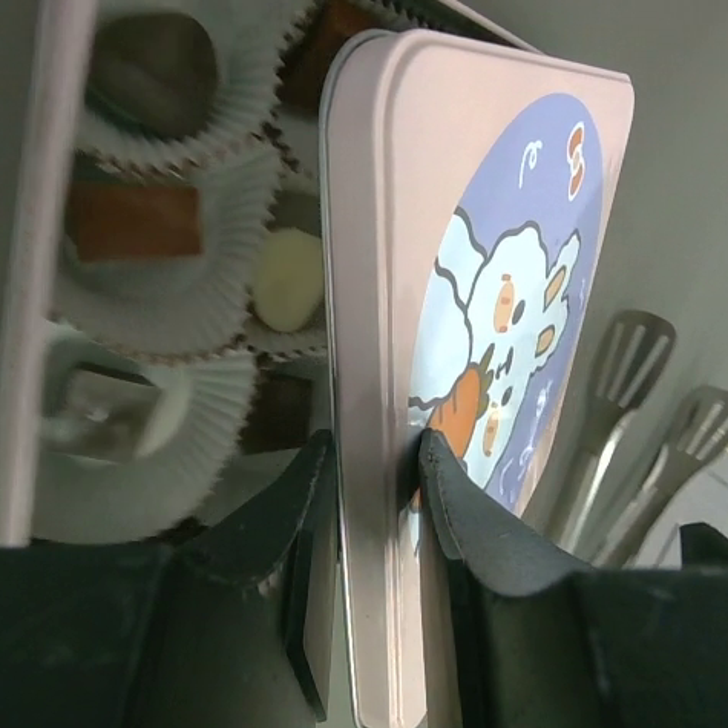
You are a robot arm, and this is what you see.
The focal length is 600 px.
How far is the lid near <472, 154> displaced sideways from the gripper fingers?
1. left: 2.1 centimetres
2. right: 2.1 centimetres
2. right: 2.1 centimetres
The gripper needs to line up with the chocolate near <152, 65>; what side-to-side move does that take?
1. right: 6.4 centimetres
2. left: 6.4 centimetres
2. left: 6.4 centimetres
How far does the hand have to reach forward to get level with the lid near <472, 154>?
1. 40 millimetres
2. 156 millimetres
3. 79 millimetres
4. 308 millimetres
1. 40 millimetres
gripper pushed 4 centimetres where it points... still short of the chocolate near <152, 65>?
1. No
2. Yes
2. Yes
